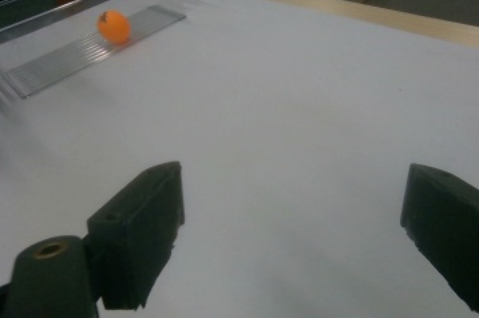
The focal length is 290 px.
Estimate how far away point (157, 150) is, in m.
0.265
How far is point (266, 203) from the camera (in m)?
0.217
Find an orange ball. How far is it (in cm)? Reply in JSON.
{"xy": [113, 26], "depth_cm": 38.5}
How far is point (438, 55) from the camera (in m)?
0.321
